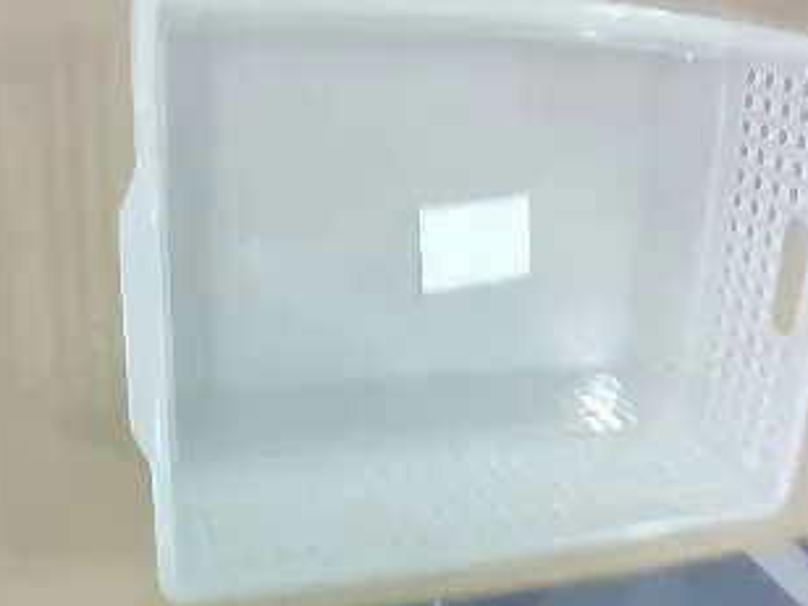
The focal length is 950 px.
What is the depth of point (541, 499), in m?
0.396
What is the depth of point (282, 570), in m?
0.350
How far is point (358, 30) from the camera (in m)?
0.342
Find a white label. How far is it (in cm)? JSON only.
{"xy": [476, 240], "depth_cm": 38.9}
